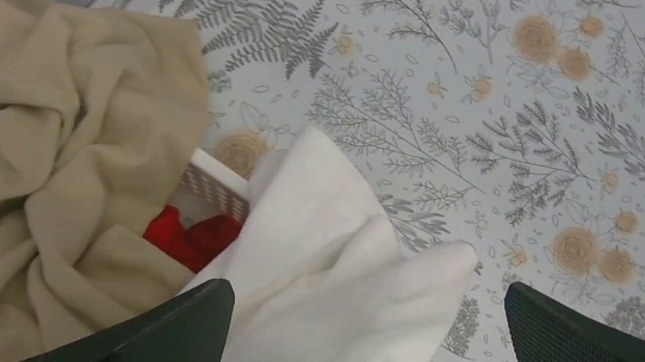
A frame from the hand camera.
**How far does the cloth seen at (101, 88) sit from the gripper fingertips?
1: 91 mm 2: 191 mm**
2

